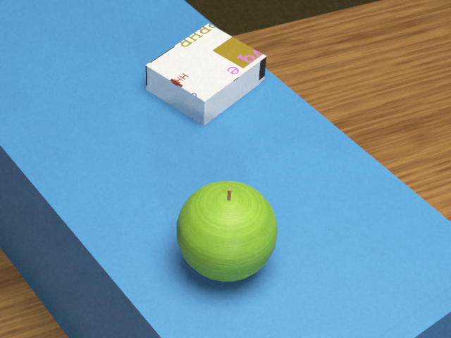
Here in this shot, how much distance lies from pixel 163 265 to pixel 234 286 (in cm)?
5.5

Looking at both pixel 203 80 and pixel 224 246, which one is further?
pixel 203 80

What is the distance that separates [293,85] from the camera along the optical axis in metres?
1.110

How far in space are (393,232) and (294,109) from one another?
15.5 cm

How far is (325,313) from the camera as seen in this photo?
648 millimetres

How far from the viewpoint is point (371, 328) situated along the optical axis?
25.23 inches

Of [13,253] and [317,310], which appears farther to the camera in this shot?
[13,253]

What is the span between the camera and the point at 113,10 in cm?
88.6

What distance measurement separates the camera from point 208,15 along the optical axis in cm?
243.5

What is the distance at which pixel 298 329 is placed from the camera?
637 millimetres

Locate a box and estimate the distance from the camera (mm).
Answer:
(205, 73), 781 mm

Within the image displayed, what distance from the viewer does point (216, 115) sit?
786 mm

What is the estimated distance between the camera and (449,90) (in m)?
1.116

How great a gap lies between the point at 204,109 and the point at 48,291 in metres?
0.229

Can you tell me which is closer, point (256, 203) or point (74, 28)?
point (256, 203)

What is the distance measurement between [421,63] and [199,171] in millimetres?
510

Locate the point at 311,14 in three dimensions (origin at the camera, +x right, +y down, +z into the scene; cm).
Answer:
(23.2, -41.9, 245.6)

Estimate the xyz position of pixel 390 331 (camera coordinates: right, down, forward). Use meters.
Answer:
(0.116, 0.115, 0.639)
